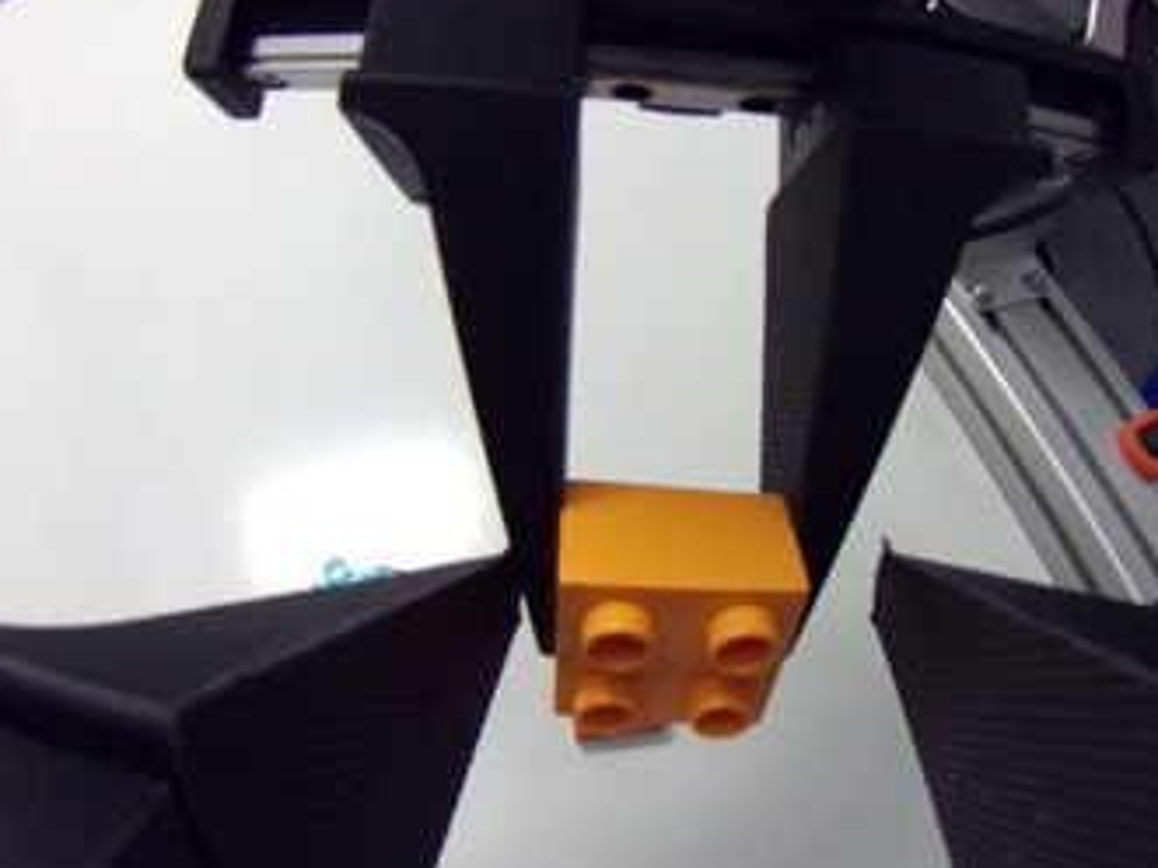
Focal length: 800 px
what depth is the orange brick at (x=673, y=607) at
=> 0.094 meters.
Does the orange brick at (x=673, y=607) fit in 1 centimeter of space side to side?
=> No.
